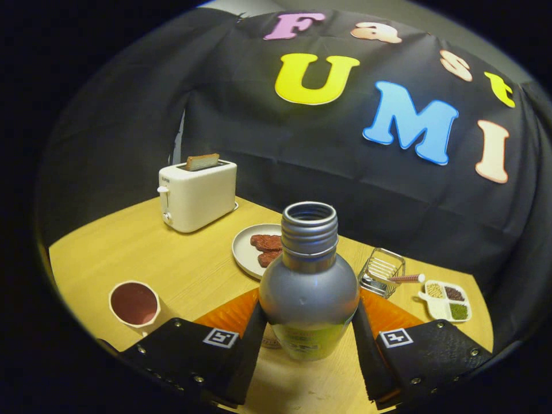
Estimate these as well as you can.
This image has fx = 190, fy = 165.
Input: What margin of depth does the point at [207, 163] have over the point at [204, 254]? [cm] Leave out the unit.
Output: 11.0
Input: Out of the point at [373, 129] and the point at [186, 156], which one is the farther away?
Output: point at [186, 156]
Input: quick q: the point at [330, 295] under 4 centimetres from the cam?
Output: no
Input: Camera-to-point at [184, 190] range? [cm] Leave out the unit.
Output: 41.4
Input: How far from the camera would you say the point at [250, 138] is? [cm] Leave out the unit.
Output: 69.4
